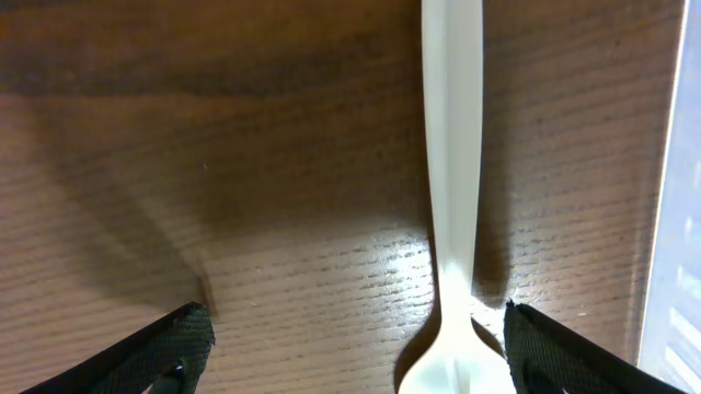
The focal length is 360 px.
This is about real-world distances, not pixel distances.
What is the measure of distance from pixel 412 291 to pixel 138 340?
0.066 meters

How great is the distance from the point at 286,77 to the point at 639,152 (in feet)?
0.275

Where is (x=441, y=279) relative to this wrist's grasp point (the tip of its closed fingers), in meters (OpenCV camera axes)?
(0.025, -0.011, 0.002)

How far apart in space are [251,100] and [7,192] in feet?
0.207

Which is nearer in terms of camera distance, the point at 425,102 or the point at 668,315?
the point at 425,102

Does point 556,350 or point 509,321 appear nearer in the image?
point 556,350

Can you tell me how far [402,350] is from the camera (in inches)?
4.29

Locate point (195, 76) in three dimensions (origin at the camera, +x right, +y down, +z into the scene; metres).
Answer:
(-0.033, -0.025, 0.073)

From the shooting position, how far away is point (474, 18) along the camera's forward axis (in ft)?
0.229

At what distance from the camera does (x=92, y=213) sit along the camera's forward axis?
0.282 feet

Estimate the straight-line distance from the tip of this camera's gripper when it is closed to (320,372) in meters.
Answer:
0.029

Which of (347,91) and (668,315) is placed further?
(668,315)

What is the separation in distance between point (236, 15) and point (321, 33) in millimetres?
17

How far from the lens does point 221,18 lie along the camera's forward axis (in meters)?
0.069

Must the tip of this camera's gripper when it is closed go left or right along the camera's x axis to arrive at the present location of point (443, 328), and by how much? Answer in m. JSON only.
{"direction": "right", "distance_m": 0.027}

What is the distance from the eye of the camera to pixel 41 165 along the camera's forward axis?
0.263 feet

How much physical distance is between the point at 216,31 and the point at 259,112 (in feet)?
0.057

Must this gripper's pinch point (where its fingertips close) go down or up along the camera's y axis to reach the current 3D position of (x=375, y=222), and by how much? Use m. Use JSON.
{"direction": "up", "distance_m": 0.027}

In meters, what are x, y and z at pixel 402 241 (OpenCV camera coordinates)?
(0.013, 0.011, 0.092)

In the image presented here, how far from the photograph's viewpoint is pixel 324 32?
0.231 ft

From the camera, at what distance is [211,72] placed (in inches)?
2.87

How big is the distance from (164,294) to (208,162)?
4.3 centimetres

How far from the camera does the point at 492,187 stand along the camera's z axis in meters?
0.087

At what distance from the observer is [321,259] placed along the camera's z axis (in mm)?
94

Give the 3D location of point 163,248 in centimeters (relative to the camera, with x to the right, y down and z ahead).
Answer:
(-4.9, 1.3, 9.1)
